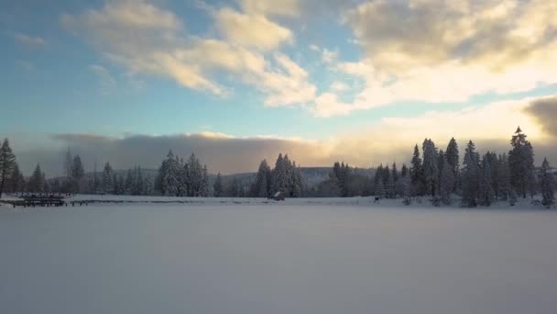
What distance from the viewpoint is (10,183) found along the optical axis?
7344 centimetres

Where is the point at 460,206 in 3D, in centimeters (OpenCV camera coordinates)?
(3731, 1005, 6719)

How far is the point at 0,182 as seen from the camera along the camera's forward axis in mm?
62875

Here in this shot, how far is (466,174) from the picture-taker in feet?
214

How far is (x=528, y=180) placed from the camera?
62969mm

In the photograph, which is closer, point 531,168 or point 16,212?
point 16,212

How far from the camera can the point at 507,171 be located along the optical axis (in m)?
65.2

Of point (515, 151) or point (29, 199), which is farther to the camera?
point (515, 151)

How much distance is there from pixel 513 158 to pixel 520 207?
12.0 meters

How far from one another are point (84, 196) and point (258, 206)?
38687 mm

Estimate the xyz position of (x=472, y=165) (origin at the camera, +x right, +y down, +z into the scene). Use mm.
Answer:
(38787, 1742, 65562)

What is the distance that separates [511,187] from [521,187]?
2.18 metres

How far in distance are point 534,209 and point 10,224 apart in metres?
68.2

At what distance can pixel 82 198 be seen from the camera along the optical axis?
2653 inches

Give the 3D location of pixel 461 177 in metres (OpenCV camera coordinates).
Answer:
(40.81, 4.60, 73.12)

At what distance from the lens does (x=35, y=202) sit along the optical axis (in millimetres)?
53344

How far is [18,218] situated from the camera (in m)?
30.5

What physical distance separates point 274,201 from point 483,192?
4358cm

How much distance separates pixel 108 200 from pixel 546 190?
78.4 metres

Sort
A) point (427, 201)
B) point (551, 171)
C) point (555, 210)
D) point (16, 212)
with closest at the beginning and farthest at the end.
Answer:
point (16, 212), point (555, 210), point (551, 171), point (427, 201)

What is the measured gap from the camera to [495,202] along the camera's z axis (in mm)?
64125

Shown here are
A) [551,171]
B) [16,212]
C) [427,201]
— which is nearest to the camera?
[16,212]

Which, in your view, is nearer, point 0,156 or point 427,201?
point 0,156
